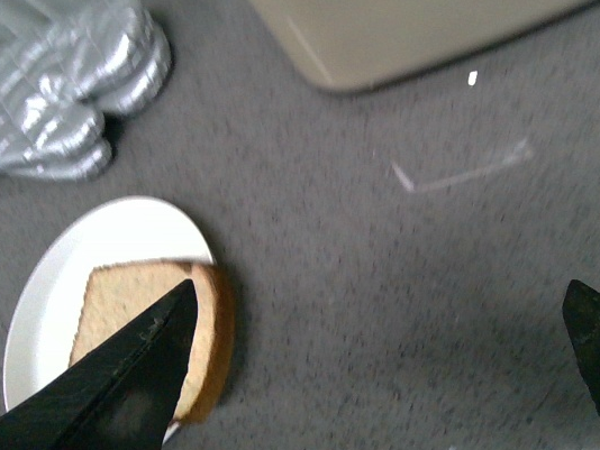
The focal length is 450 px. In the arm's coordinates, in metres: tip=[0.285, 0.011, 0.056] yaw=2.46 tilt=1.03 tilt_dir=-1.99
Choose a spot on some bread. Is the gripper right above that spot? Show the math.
Bread: at (120, 290)
Spot straight below the gripper: (465, 360)
Offset right in the picture ≈ -0.221 m
Offset up in the picture ≈ 0.046 m
Picture right, in the arm's axes = (cos(yaw), sin(yaw)) = (cos(2.46), sin(2.46)) = (-0.777, 0.630)
Picture up, in the arm's axes = (-sin(yaw), cos(yaw)) = (-0.630, -0.777)
Move = offset right × picture right + offset up × picture up = -0.221 × (-0.777, 0.630) + 0.046 × (-0.630, -0.777) = (0.143, -0.175) m
Target = tip + move = (0.285, 0.011) + (0.143, -0.175) = (0.428, -0.164) m
Length of the move = √(0.143² + (-0.175)²) = 0.226 m
Lined up (within 0.02 m)? 0.226 ≥ 0.02, so no
